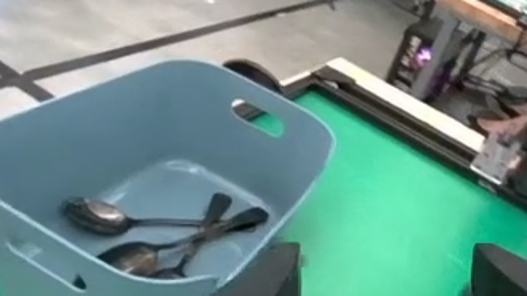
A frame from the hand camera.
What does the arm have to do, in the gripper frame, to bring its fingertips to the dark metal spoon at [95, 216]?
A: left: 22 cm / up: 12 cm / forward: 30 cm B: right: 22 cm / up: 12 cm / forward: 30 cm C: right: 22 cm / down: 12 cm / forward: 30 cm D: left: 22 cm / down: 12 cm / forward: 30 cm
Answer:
D
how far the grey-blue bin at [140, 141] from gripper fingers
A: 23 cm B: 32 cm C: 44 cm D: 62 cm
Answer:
C
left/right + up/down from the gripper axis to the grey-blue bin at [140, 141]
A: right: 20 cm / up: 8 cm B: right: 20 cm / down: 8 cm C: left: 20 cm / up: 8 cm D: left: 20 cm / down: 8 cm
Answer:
D
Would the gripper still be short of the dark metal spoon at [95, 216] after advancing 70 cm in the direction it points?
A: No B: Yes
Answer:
A
